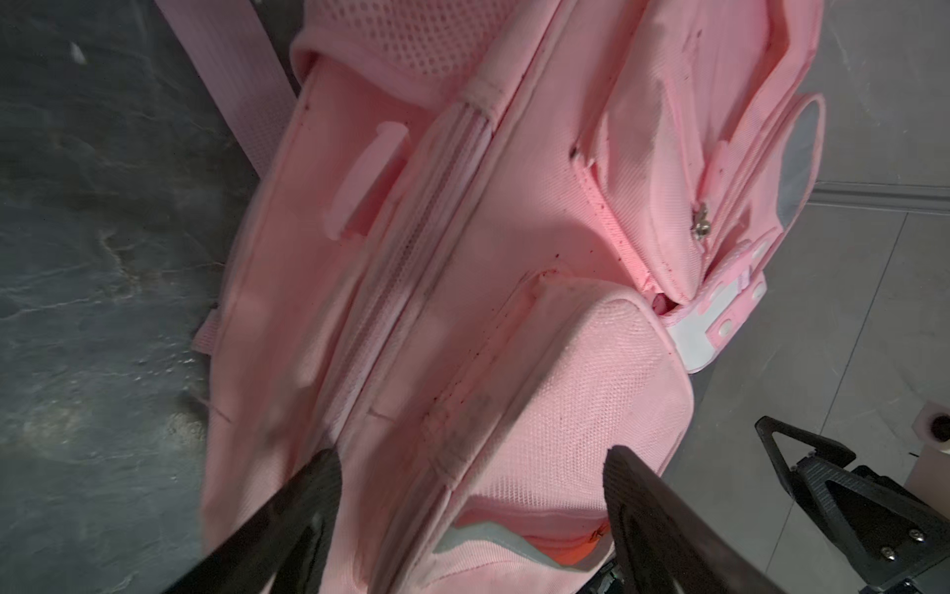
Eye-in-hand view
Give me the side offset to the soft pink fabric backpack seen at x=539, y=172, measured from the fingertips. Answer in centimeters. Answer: right 2.0 centimeters
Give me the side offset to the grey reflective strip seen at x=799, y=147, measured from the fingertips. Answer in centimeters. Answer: right 20.4 centimeters
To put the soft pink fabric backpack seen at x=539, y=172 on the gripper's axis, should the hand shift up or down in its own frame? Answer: up
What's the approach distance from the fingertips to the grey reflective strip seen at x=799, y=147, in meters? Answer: 0.154 meters
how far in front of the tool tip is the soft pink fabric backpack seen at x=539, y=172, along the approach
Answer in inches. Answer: 1.5 inches
